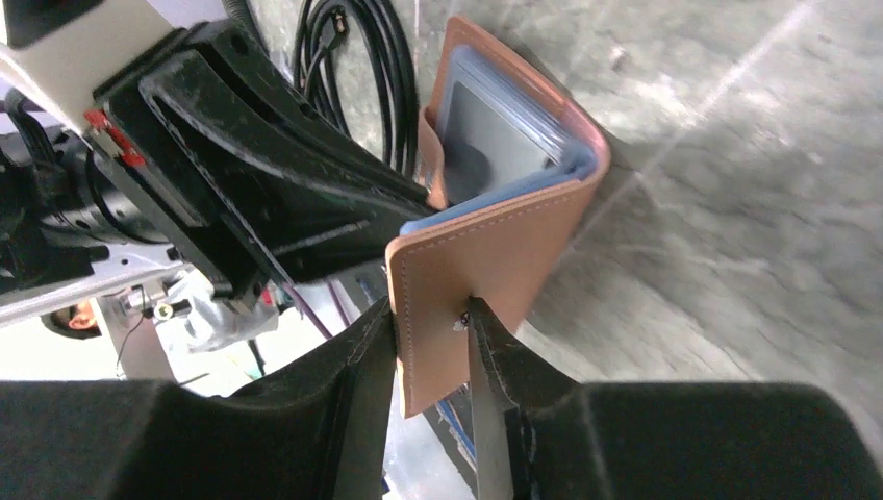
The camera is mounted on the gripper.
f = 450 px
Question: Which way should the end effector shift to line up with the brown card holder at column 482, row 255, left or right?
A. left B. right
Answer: B.

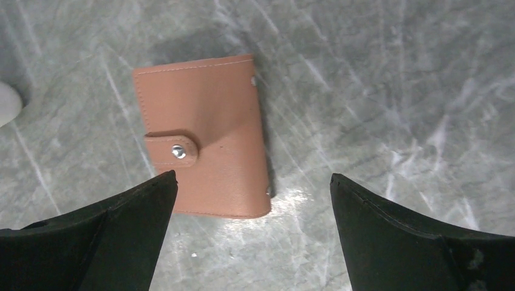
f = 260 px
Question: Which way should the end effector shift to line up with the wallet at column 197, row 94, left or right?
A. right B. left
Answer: B.

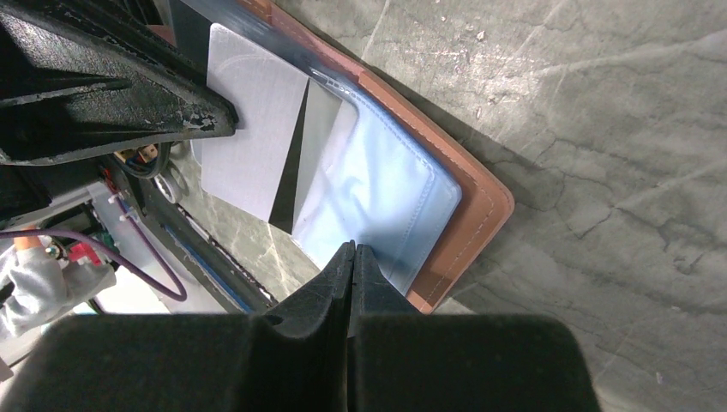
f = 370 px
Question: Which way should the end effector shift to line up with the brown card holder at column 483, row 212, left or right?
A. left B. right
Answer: B.

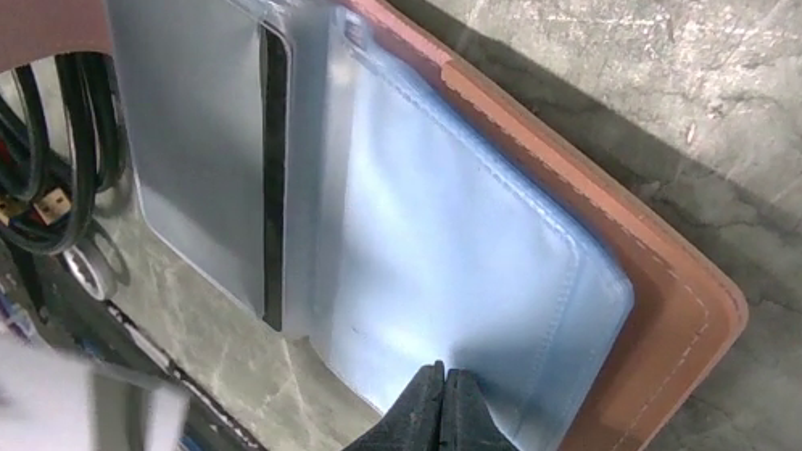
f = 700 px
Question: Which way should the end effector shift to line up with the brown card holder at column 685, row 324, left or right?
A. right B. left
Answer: A.

